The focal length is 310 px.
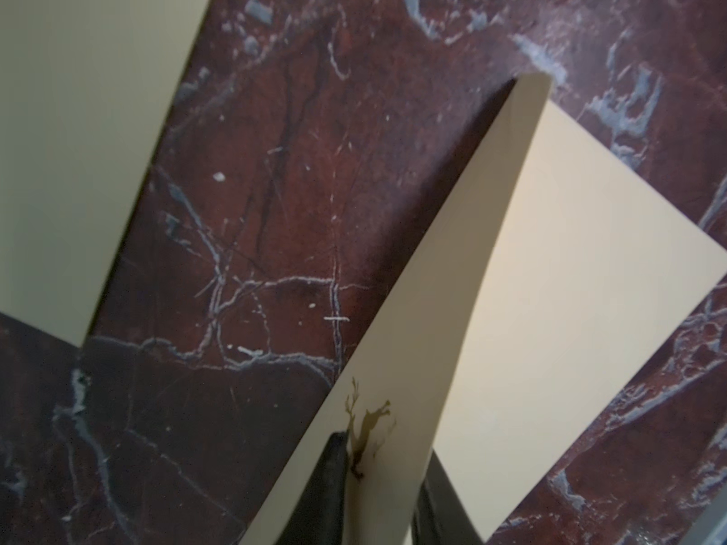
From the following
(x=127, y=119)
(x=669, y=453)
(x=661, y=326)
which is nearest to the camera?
(x=127, y=119)

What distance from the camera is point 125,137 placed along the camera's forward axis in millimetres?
93

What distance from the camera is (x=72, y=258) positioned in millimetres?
104

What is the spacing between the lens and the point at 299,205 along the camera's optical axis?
0.331ft

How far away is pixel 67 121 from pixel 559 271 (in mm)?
164

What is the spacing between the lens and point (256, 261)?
0.350 feet

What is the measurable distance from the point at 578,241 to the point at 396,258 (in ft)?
0.216

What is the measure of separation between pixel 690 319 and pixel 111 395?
0.232 m

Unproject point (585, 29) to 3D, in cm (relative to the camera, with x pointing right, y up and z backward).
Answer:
(6.6, 6.7, -8.7)

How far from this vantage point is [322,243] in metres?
0.105

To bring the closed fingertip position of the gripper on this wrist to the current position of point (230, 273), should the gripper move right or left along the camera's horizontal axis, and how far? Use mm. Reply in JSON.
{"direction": "left", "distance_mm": 50}

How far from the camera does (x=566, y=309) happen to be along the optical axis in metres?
0.115

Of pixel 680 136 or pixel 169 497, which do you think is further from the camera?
pixel 169 497

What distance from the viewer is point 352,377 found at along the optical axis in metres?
0.112

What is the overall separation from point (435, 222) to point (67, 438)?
0.163 m

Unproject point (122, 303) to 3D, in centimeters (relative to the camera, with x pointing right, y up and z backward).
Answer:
(-8.3, -1.0, -11.0)

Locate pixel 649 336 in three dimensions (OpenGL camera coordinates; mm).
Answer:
(118, -25, -121)

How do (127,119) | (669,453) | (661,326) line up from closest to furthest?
1. (127,119)
2. (661,326)
3. (669,453)

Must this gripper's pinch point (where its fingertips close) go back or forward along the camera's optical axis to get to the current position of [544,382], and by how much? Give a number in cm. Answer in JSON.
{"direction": "forward", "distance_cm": 3.0}

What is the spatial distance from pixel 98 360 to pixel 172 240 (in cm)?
5.4

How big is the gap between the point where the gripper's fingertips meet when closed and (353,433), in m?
0.008

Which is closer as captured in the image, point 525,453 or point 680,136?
point 680,136

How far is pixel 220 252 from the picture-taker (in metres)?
0.105

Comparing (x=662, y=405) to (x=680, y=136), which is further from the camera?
(x=662, y=405)

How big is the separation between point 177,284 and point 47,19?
0.073m

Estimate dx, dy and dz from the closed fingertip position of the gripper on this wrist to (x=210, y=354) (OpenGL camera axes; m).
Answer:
(-0.061, 0.021, -0.022)

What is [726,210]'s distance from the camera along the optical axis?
4.16 inches
